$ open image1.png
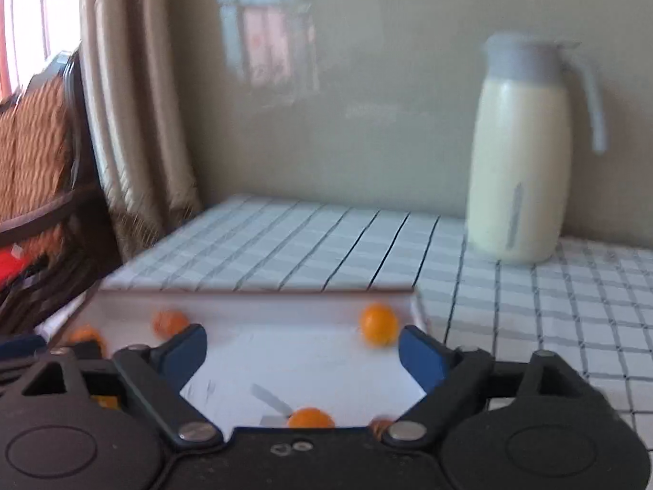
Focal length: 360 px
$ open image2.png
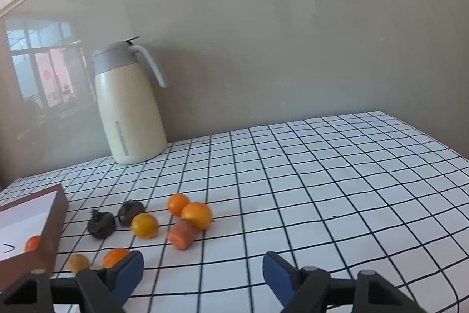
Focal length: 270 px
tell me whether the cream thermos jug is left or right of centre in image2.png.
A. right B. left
B
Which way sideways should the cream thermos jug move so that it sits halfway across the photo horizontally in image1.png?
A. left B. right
A
